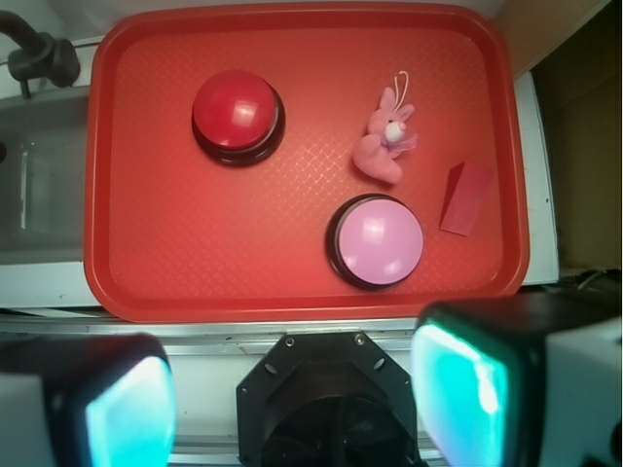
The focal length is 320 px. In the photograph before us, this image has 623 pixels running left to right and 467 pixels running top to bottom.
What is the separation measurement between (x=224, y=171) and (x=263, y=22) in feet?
0.515

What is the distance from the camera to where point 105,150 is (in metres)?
0.299

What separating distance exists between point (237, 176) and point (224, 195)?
0.021 m

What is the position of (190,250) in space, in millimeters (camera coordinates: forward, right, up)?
(297, -98, -11)

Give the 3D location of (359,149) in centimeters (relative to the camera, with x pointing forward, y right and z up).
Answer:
(28.3, 5.6, 7.9)

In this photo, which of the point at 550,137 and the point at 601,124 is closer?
the point at 601,124

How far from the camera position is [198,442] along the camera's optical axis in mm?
281

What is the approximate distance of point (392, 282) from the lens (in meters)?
0.265

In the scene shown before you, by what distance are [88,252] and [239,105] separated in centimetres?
18.9

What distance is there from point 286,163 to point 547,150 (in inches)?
10.67

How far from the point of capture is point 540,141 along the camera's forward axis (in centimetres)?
31.5

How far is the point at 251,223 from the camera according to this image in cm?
30.0

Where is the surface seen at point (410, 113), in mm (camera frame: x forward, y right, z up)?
(300, 109, 119)

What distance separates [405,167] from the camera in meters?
0.305

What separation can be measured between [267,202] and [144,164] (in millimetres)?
124

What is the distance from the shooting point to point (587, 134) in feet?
0.896

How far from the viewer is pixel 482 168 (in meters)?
0.287

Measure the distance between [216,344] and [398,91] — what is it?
0.974 feet

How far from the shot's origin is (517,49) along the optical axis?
0.286 m
